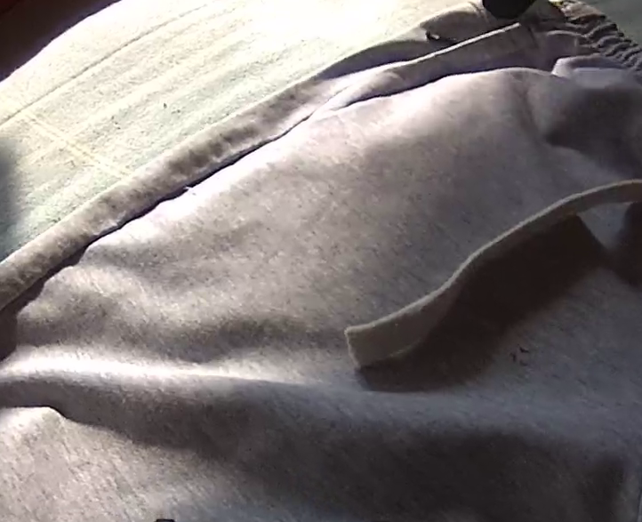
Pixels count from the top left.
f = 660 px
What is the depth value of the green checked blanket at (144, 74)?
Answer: 0.394 m
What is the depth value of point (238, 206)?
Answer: 0.279 m
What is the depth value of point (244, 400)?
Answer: 0.219 m
